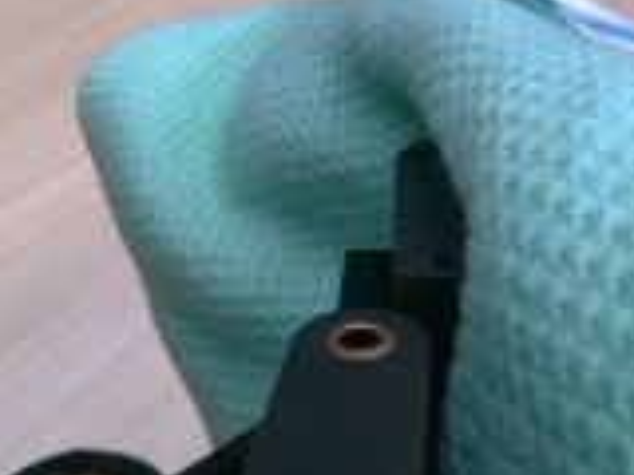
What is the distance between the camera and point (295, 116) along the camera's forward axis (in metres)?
0.12

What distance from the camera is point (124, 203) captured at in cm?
13.7

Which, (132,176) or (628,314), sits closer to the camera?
(628,314)

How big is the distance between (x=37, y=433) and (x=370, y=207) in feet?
0.70

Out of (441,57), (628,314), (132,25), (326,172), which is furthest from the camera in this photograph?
(132,25)

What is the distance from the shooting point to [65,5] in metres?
0.41

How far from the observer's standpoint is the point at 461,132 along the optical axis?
0.272 feet

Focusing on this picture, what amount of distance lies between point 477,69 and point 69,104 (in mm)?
319

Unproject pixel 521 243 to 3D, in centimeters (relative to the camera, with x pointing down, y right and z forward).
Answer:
(0.0, 1.8, 7.3)

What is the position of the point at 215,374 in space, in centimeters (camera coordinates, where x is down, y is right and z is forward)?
(2.1, -1.5, 13.7)

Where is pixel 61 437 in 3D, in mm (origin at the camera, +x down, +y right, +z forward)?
(63, -80, 294)

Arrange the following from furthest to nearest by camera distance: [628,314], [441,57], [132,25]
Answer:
[132,25]
[441,57]
[628,314]

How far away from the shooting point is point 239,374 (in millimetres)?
132

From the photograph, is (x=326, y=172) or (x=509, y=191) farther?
(x=326, y=172)

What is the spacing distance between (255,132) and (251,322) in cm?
2.7

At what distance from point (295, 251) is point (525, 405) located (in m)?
0.06

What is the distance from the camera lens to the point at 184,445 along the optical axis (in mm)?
299

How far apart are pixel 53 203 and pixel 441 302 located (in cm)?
28.7

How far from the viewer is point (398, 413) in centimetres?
6.7

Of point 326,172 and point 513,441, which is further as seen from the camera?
point 326,172

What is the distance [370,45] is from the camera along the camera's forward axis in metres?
0.10

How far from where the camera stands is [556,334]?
68 millimetres
